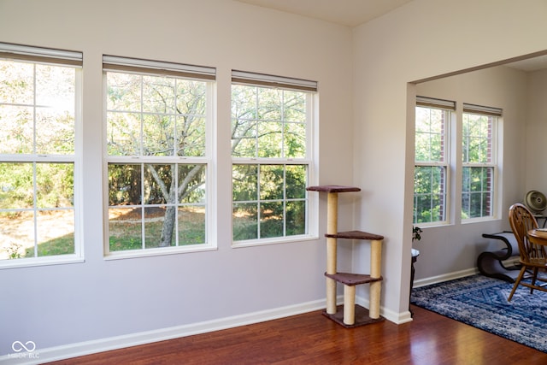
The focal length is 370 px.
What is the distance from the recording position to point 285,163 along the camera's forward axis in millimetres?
3584

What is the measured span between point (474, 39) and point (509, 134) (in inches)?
124

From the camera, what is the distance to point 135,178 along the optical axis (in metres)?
2.97

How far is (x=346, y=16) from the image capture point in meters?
3.56

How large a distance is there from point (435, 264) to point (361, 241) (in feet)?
4.50

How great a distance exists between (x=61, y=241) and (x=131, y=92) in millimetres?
1250

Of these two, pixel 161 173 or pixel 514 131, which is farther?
pixel 514 131

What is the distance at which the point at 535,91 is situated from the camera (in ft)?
17.6

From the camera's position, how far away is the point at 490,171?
17.1ft

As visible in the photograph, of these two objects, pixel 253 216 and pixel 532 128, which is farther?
pixel 532 128

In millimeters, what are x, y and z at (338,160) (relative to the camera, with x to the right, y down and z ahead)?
(658, -227, 3781)

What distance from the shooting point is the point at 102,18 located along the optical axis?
2.75 metres

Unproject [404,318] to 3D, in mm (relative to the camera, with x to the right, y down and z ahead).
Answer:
(1201, 1244, 3393)

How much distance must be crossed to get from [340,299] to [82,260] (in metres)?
2.47

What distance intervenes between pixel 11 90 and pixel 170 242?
160cm

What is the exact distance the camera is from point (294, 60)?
3516 millimetres

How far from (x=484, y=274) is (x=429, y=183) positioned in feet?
4.86

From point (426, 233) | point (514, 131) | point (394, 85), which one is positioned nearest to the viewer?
point (394, 85)

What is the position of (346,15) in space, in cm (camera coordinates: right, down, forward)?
(70, -159, 354)

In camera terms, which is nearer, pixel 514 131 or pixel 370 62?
pixel 370 62

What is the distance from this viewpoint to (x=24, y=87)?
2.64 m

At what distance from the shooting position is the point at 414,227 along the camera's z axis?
13.5 feet

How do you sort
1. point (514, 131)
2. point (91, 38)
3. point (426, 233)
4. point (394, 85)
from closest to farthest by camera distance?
point (91, 38) < point (394, 85) < point (426, 233) < point (514, 131)
